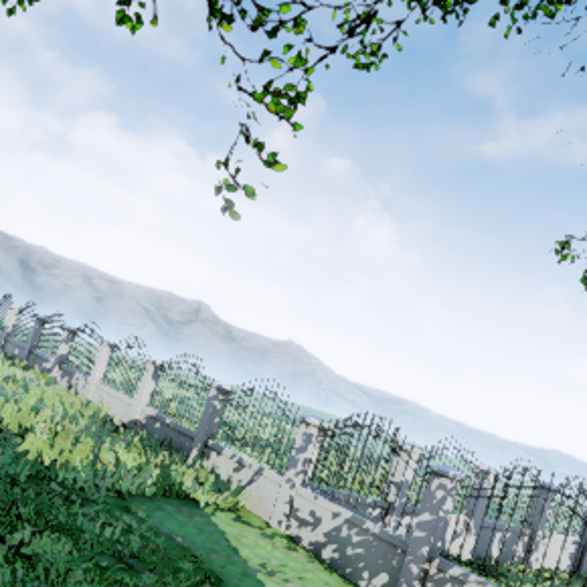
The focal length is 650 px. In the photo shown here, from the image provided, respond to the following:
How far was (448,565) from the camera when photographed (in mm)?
10141

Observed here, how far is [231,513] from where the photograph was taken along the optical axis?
12.6 m

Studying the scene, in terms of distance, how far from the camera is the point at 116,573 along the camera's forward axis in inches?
279

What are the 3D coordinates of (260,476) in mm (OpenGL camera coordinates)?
(-788, -3923, -13535)

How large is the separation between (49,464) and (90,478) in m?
0.83

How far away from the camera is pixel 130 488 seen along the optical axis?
11443mm

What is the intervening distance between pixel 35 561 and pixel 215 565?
9.09 ft

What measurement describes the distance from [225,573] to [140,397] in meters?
9.40

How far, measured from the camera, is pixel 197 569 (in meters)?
8.60

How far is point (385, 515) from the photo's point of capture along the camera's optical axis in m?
14.8

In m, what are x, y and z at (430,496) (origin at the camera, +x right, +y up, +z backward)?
(2.08, -3.29, -10.61)

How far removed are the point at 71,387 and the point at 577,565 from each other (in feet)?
55.7

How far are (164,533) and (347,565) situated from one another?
350 cm

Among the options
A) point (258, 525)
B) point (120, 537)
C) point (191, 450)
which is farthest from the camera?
point (191, 450)

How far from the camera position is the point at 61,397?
18960mm

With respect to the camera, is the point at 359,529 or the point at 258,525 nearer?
the point at 359,529

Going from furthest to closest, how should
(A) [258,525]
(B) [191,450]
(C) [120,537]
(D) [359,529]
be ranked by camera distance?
(B) [191,450], (A) [258,525], (D) [359,529], (C) [120,537]

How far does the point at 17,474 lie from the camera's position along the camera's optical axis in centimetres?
941

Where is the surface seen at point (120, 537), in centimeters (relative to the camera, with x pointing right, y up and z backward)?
(-250, -351, -878)

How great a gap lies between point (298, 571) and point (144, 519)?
8.55 ft

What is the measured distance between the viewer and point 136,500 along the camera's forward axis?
11022 millimetres
